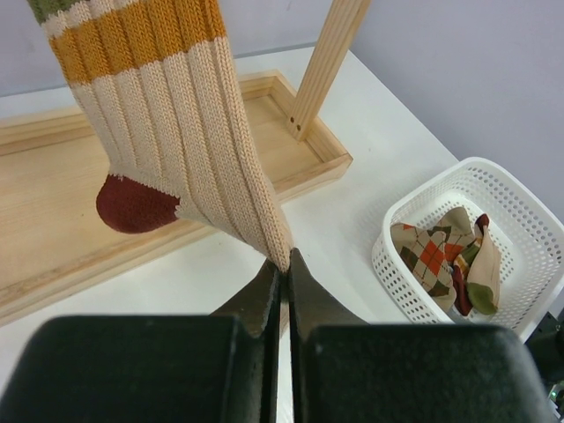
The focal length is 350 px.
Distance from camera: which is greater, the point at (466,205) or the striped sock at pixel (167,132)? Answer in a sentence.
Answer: Of the point at (466,205) and the striped sock at pixel (167,132), the camera is farther from the point at (466,205).
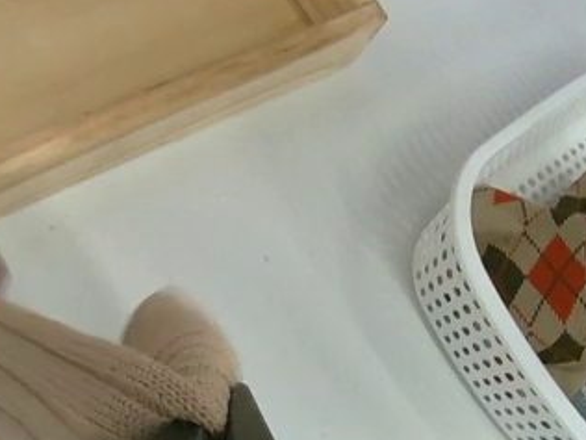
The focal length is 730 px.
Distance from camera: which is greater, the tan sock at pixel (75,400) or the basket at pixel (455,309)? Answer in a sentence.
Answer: Of the tan sock at pixel (75,400) and the basket at pixel (455,309), the camera is farther from the basket.
